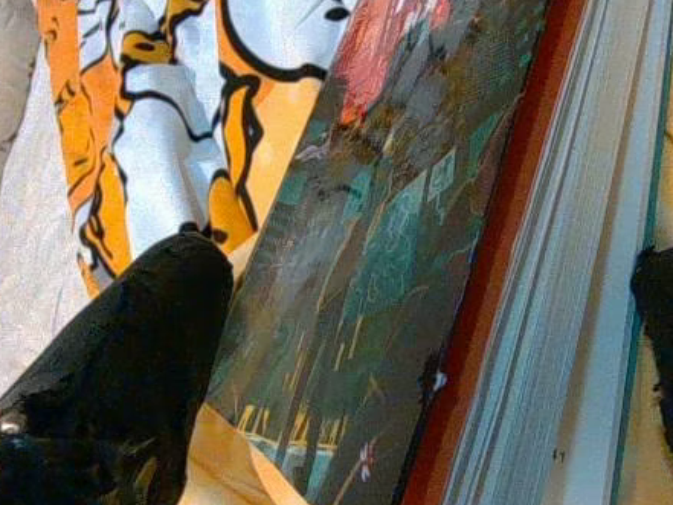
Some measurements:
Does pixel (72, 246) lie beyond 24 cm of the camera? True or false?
True.
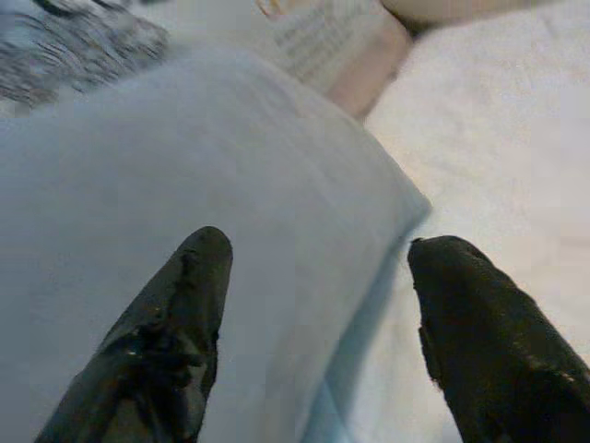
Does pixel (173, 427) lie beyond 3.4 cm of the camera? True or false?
True.
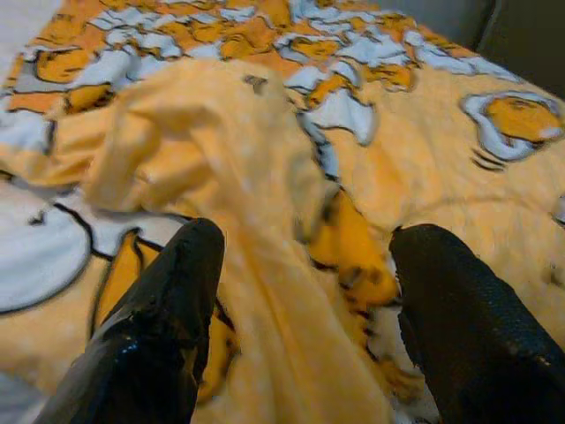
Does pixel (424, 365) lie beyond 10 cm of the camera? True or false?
False.
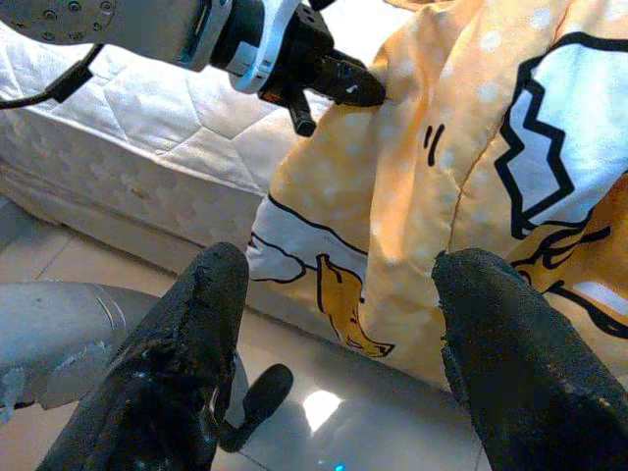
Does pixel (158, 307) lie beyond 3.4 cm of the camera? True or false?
True.
